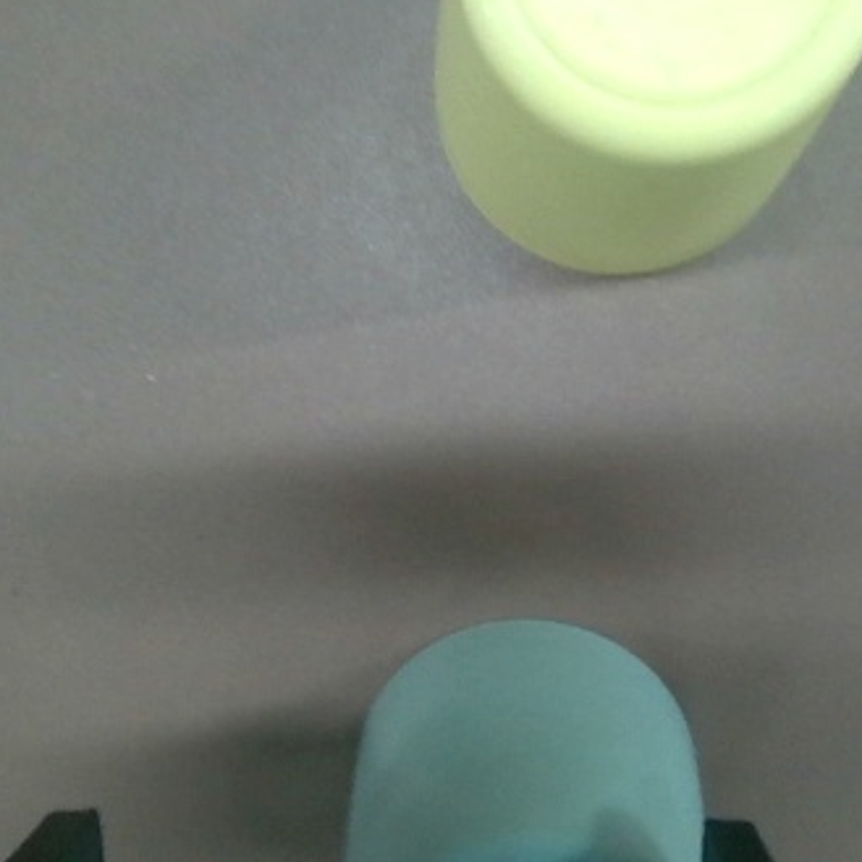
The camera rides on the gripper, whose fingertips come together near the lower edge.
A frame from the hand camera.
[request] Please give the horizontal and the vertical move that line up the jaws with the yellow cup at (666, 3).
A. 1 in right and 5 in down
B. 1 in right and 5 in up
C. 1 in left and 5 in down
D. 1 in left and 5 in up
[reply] B
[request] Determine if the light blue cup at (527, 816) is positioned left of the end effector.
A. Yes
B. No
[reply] B
